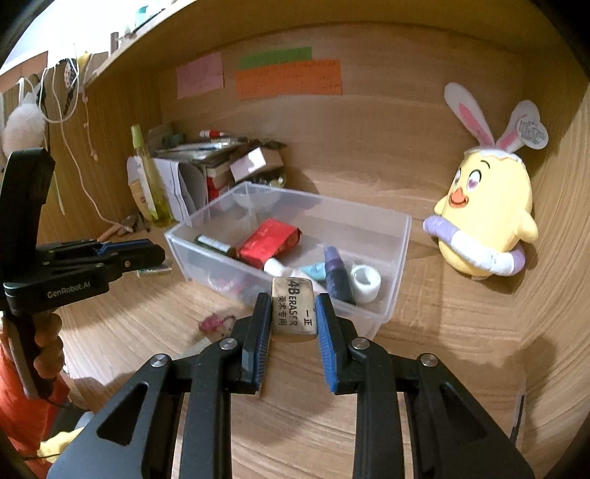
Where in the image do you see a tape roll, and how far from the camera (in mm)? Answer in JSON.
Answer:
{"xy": [365, 282], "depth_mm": 250}

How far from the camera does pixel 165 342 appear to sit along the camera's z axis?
21.5 centimetres

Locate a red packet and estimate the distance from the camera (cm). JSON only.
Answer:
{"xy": [269, 241], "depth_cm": 31.1}

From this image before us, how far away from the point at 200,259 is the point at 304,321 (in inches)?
6.41

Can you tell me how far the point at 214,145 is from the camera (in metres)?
0.35

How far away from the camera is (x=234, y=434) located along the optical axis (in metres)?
0.14

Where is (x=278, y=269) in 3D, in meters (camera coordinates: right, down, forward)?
(-0.014, 0.029, 0.269)

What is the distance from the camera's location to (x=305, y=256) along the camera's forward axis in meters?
0.32

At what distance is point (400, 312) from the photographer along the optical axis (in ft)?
0.75

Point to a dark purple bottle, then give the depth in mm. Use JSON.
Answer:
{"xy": [337, 275], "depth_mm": 234}

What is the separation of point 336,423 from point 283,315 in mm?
123

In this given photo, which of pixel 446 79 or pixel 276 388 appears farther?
pixel 446 79

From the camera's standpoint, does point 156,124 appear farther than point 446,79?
Yes

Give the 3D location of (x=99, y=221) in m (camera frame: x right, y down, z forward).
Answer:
(-0.439, -0.053, 0.385)

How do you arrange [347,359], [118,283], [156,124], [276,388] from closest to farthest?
[347,359] < [276,388] < [118,283] < [156,124]

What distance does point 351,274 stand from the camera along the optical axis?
24.7cm

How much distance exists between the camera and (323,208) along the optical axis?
307 mm

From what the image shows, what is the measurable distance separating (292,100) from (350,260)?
0.958 ft

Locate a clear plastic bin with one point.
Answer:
[400, 236]

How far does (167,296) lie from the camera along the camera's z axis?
27.2 centimetres

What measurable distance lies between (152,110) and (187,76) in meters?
0.14
